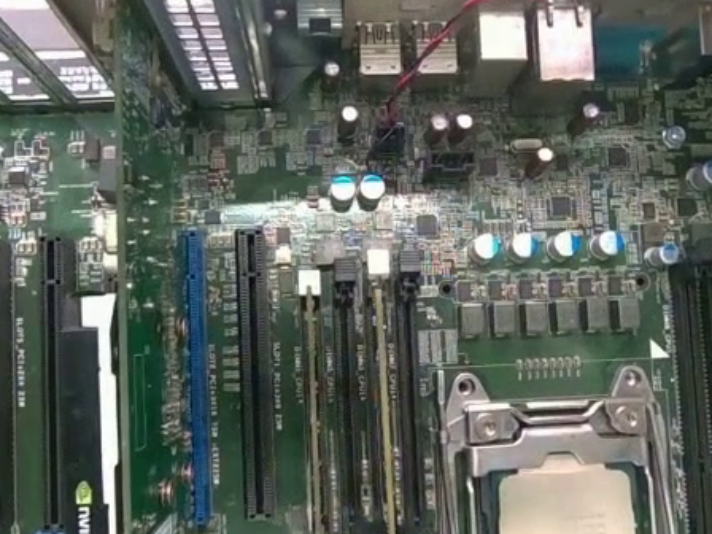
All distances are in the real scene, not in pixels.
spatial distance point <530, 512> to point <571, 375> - 4.6 cm
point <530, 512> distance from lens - 19.3 cm
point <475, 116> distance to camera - 21.5 cm
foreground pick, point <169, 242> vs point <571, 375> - Point <169, 242>
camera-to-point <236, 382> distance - 19.9 cm
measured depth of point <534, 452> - 19.6 cm
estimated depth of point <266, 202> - 20.8 cm
